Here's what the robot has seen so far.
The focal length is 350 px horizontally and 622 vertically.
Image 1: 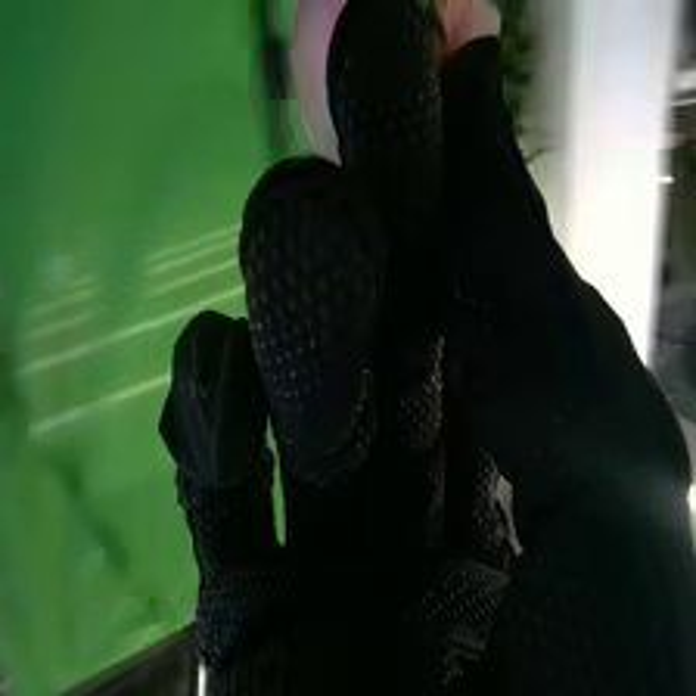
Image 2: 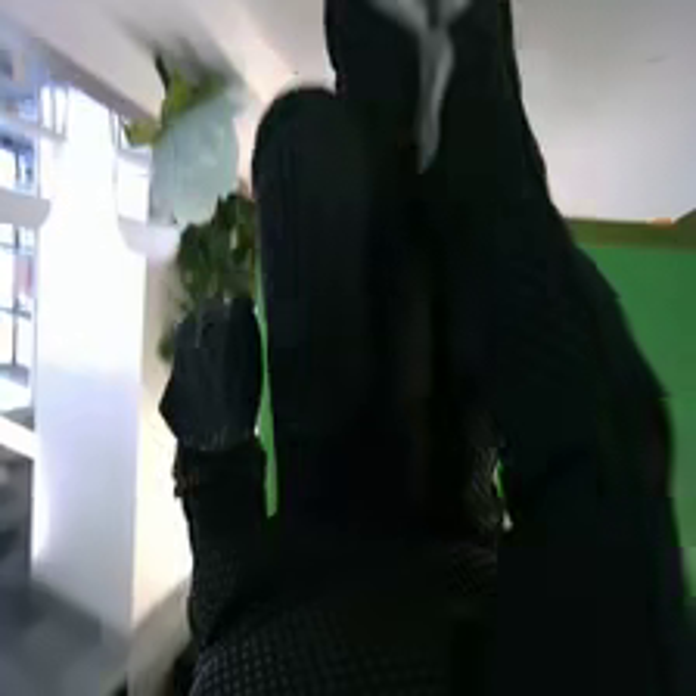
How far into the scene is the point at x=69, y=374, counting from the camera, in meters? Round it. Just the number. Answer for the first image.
1.00
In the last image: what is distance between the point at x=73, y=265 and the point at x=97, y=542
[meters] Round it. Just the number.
1.21
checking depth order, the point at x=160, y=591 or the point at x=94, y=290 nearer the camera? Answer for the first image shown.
point at x=94, y=290
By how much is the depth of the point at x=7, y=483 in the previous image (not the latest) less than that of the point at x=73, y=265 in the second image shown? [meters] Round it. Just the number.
1.66
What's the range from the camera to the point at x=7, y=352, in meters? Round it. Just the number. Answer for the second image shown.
3.50
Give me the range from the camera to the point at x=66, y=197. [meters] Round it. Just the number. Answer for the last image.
2.59
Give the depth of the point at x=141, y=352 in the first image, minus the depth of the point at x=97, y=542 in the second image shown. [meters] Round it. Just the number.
-1.68
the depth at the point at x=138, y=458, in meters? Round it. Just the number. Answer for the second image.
2.66
